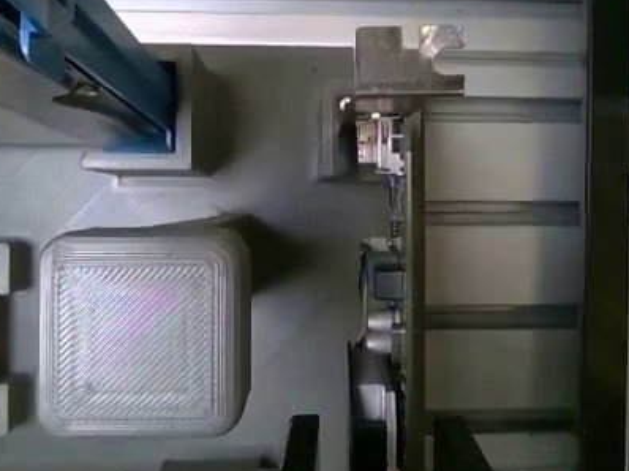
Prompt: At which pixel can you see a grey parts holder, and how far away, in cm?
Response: <253, 149>, 22.7 cm

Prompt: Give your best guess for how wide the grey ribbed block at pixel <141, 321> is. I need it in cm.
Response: 2.8

